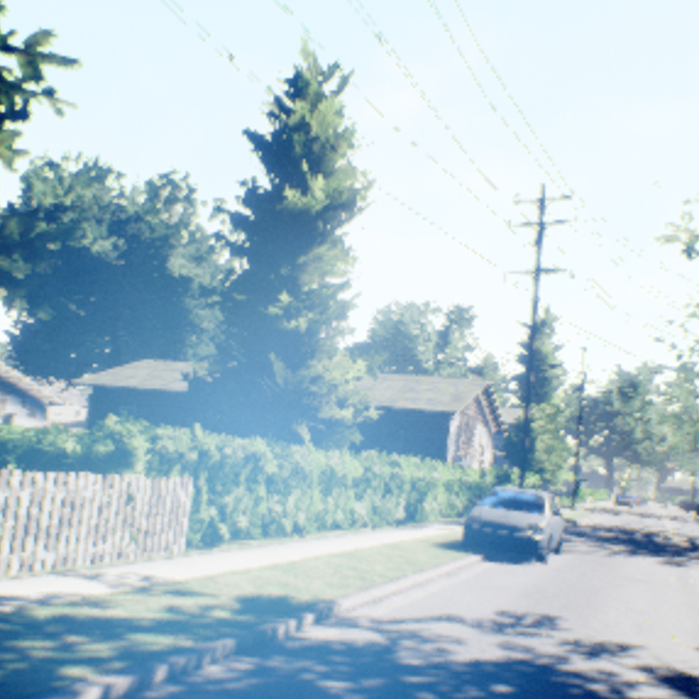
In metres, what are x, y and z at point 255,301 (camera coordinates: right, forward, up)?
(-3.95, 32.45, 1.94)

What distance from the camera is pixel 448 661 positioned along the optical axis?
301 inches

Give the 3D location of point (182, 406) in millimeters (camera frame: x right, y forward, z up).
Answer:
(-8816, 40706, -3050)

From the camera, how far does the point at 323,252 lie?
35.1m

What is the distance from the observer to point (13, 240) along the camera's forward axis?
6771 millimetres

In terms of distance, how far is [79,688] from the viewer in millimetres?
5252

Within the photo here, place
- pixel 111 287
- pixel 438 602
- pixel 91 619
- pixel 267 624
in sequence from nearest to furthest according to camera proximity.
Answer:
1. pixel 91 619
2. pixel 267 624
3. pixel 438 602
4. pixel 111 287

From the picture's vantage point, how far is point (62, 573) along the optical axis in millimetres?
9508

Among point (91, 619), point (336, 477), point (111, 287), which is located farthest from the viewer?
point (111, 287)

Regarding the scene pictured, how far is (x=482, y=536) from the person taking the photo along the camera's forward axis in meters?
17.8

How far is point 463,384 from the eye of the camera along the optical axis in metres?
39.4

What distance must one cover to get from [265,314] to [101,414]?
14.6 metres

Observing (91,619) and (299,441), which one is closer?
(91,619)

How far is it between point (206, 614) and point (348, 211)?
2966cm

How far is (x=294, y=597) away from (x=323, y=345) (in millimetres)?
26520

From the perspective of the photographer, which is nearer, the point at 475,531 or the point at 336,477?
the point at 475,531

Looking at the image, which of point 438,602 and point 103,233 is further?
point 103,233

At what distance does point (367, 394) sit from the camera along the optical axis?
3697cm

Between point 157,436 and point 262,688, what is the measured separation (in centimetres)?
679

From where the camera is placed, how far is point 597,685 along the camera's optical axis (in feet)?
24.0

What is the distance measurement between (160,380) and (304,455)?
2623 cm

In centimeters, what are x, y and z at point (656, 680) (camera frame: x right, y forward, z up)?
(302, 776, -328)

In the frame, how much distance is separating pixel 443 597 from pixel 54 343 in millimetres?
56697
